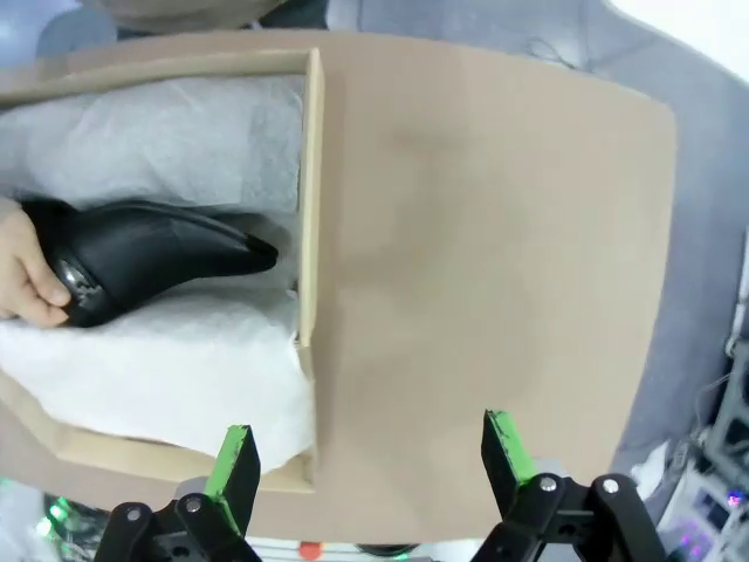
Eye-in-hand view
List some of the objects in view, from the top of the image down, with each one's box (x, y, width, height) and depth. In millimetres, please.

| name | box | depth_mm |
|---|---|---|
| cardboard shoe box | [0, 41, 324, 451] | 241 |
| white tissue paper | [0, 76, 315, 397] | 300 |
| white tissue paper | [630, 440, 39, 61] | 1557 |

